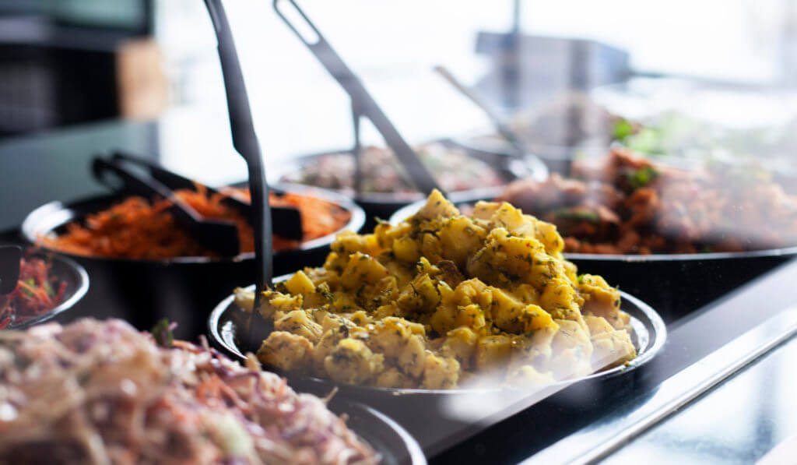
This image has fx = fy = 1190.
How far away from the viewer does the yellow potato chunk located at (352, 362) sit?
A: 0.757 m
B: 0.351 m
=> A
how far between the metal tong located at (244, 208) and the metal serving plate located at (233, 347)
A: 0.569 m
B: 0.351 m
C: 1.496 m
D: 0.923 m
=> B
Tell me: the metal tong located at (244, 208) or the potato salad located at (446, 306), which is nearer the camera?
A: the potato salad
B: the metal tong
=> A
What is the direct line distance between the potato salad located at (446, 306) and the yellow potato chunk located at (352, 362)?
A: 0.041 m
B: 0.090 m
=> B
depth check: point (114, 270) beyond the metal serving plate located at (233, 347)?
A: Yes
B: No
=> A
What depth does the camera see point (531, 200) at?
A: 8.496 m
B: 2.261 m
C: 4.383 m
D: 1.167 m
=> D
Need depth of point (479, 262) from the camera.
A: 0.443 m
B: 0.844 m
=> B
